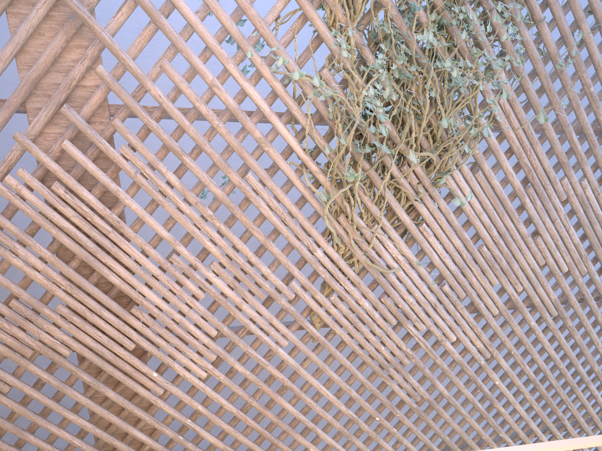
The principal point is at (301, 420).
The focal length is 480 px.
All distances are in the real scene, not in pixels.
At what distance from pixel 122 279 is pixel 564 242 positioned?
201 centimetres

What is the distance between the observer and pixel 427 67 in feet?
5.85

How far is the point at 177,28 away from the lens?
8.76 feet

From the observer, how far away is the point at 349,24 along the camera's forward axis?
5.35 ft

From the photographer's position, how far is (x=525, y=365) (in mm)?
2511

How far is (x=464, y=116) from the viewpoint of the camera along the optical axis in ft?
6.20

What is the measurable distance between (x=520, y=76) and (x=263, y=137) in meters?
1.07

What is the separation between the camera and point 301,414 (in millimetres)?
2180

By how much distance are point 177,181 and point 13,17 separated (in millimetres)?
611

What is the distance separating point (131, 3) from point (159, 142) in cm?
146

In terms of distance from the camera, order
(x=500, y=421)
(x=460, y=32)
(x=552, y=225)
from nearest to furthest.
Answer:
1. (x=460, y=32)
2. (x=552, y=225)
3. (x=500, y=421)

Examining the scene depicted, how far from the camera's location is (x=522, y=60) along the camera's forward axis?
6.09 ft

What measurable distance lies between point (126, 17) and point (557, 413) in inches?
104

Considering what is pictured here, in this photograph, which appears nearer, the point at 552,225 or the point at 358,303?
the point at 358,303

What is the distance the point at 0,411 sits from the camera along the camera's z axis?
3.27 m

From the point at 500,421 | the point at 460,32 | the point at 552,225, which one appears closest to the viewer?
the point at 460,32

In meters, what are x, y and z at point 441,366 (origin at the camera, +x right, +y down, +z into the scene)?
(0.68, -0.26, 2.34)

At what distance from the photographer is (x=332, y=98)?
5.81ft

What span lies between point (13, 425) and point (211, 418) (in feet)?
2.39

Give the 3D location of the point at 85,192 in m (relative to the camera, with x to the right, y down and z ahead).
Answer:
(-0.70, -0.74, 1.58)

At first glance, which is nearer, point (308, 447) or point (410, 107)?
point (410, 107)

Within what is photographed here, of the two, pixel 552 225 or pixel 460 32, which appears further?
pixel 552 225

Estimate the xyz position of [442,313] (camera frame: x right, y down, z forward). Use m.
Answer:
(0.65, -0.49, 2.22)
